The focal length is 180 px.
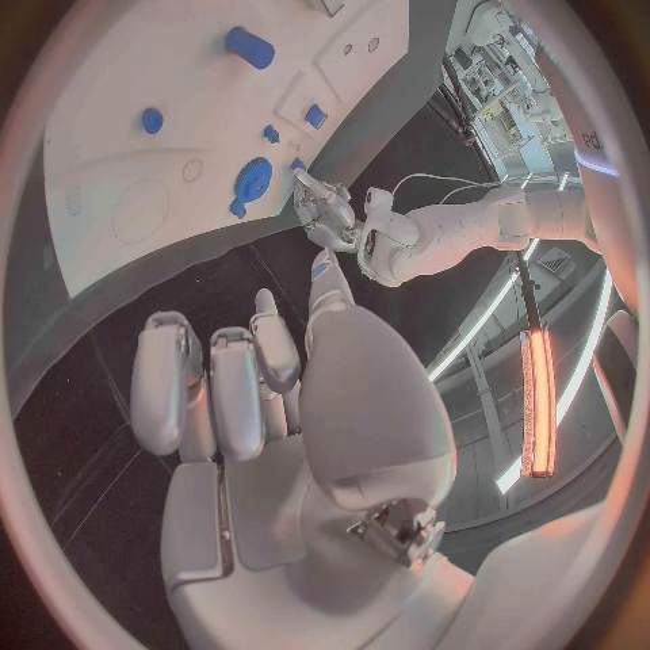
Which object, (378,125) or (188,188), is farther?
(378,125)

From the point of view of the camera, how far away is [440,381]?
8.604 feet

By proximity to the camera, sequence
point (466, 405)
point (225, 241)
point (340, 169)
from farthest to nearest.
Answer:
point (466, 405), point (340, 169), point (225, 241)

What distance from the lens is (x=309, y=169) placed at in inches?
13.30

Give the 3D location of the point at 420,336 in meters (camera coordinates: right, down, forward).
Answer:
(0.681, 0.063, 1.116)

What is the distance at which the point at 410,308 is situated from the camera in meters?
1.06

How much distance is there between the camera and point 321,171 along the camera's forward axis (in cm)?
38.5

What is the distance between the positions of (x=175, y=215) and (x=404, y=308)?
114.0 cm

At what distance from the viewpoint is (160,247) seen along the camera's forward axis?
16.9 centimetres

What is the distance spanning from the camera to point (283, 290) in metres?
0.92

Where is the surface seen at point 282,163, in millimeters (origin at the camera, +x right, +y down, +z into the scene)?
(-60, -214, 254)

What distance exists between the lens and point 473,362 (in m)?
2.15

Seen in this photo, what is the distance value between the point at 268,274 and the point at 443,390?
3.08m

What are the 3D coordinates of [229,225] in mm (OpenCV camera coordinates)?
(-152, -136, 274)

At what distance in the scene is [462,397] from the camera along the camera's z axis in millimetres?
2265

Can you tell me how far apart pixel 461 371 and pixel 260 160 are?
11.312ft

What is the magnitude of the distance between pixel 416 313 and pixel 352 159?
2.884 feet

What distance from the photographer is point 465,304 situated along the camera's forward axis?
41.92 inches

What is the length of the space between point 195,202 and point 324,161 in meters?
0.30

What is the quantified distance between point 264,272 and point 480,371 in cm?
293.1

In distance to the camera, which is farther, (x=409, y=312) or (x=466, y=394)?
(x=466, y=394)

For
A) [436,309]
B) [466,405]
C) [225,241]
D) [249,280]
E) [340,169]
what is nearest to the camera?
[225,241]
